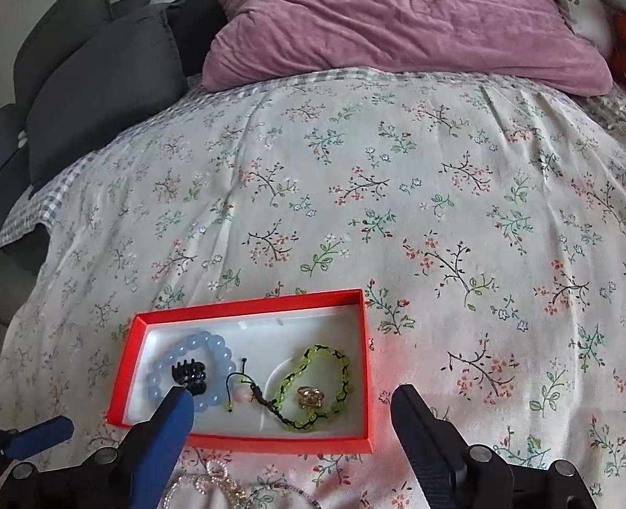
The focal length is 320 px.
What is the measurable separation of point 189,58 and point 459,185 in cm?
89.4

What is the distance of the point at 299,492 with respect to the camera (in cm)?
16.4

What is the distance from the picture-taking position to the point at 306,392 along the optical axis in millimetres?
177

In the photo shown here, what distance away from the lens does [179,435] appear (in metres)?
0.086

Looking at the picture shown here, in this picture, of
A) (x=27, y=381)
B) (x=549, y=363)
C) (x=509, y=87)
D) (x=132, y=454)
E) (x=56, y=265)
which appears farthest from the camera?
(x=56, y=265)

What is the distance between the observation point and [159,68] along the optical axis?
2.113 feet

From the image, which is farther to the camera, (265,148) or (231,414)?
(265,148)

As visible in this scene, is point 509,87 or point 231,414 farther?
point 509,87

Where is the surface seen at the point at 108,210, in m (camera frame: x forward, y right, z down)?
(0.479, -0.354, -0.091)

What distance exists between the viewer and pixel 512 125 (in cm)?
30.2

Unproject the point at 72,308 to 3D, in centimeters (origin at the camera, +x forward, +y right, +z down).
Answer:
(34.5, -32.8, 6.0)

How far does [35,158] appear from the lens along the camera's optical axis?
0.662m

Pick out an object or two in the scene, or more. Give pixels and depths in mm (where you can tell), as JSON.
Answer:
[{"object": "pink pillow", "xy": [396, 17]}, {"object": "red box", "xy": [239, 443], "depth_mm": 154}]

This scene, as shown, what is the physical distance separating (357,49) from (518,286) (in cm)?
47.1

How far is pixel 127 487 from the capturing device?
5.3 centimetres

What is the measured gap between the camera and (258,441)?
144 millimetres

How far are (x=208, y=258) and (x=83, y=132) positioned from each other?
0.704 metres

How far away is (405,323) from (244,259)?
162 millimetres
